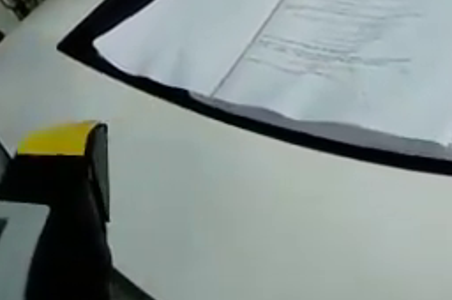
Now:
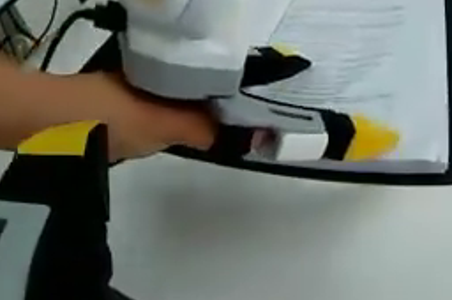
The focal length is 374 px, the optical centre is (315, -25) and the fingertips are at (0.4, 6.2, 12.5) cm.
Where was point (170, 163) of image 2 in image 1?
[174, 115]
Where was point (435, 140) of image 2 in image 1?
[451, 121]
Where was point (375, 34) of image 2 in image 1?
out of view
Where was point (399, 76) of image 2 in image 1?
[423, 41]
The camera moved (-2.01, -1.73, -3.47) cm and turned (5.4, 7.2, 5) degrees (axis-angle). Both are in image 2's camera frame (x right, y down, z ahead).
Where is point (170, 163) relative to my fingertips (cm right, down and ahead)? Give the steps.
Match in image 1: (174, 115)
Lens distortion: too large to triangulate
Estimated depth: about 28.7 cm
Right of the camera: about -13.0 cm
Down from the camera: about 16.9 cm
Offset = (right, down, depth) - fingertips = (-13.0, 16.9, 28.7) - (0.4, 6.2, 12.5) = (-13.4, 10.7, 16.2) cm
Between the fingers? no
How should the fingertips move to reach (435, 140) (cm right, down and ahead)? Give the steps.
Match in image 1: (451, 121)
Lens distortion: large, but it mostly cancels out here
Corrected for the turn = (451, 121) rotated by (-5.4, -7.2, -5) degrees = (418, 146)
Disparity in x = 418 - 435 = -17 px
Pixels from centre = 418 - 315 = 103 px
Depth = (focal length * move right - pixels from centre * move ahead) / disparity = (374 * (-2.01) - 103 * (-3.47)) / (-17) = (-751.74 - (-357.41)) / (-17) = -394.33 / (-17) = 23.2 cm
Right of the camera: about 8.3 cm
Down from the camera: about 11.5 cm
Offset = (right, down, depth) - fingertips = (8.3, 11.5, 23.2) - (0.4, 6.2, 12.5) = (7.9, 5.3, 10.7) cm
Between the fingers? no
